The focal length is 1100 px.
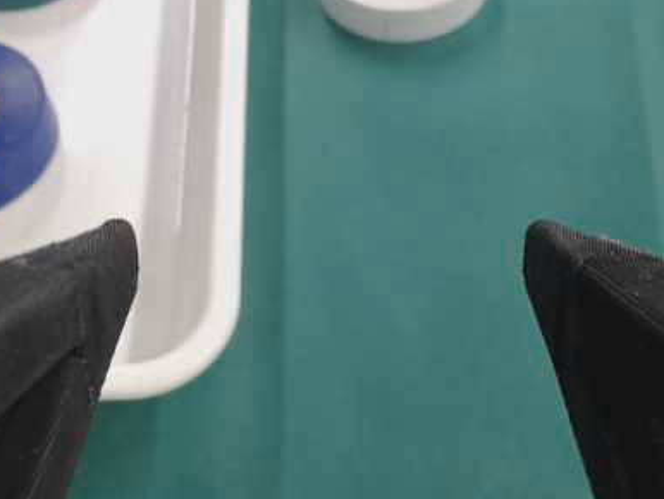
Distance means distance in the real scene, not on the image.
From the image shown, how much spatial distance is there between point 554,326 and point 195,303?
0.744ft

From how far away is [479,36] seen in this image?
1.462 feet

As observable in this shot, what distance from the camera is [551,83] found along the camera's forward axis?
43.1 centimetres

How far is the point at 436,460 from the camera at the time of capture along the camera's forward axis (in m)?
0.352

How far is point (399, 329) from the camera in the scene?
1.235 ft

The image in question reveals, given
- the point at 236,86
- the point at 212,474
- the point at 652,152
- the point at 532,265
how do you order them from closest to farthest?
the point at 532,265
the point at 212,474
the point at 236,86
the point at 652,152

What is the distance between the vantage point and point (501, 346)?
0.372 meters

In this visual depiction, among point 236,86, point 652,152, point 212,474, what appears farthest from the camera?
point 652,152

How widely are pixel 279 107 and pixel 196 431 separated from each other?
13.7 centimetres

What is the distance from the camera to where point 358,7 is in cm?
43.7

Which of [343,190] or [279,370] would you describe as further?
[343,190]

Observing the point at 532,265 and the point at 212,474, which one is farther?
the point at 212,474

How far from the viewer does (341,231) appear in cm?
39.8

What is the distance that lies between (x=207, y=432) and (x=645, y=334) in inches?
10.21

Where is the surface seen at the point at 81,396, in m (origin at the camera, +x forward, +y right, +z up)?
(0.145, -0.033, -0.019)

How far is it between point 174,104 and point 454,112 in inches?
4.33

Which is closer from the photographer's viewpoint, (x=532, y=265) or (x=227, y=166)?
(x=532, y=265)

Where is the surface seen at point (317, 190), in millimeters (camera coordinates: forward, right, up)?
(408, -5, 22)

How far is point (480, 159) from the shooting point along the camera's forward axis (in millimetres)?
413

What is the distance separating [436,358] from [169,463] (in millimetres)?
94

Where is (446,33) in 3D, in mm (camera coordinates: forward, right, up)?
(447, 47, 89)

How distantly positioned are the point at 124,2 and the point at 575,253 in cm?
35.6

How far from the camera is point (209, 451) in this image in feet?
1.166
